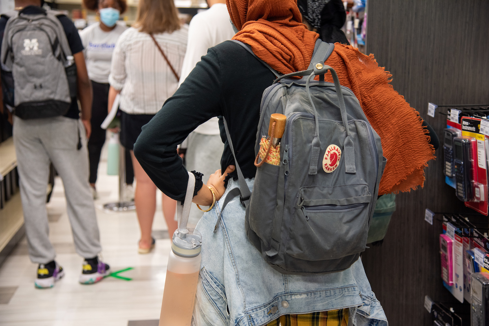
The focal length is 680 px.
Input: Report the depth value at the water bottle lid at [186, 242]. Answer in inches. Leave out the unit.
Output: 63.3
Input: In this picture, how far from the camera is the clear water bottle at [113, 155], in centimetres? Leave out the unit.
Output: 377.1
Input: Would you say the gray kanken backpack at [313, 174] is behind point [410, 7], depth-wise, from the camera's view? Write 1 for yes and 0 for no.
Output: 0
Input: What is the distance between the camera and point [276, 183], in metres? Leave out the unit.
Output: 1.480
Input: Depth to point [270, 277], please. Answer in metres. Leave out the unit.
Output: 1.586
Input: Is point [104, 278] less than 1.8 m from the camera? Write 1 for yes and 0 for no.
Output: 0
